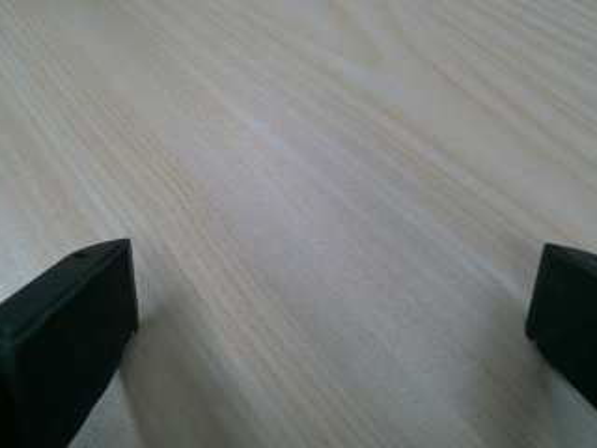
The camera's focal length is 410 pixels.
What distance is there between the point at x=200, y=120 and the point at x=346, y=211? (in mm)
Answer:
About 55 millimeters
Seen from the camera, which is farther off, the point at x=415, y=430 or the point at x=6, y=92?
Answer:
The point at x=6, y=92
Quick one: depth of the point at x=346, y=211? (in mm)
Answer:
About 112 millimeters
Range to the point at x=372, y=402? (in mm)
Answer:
About 90 millimeters
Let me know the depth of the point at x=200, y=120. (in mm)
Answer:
About 127 millimeters
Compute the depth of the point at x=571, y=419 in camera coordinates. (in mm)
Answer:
About 89 millimeters
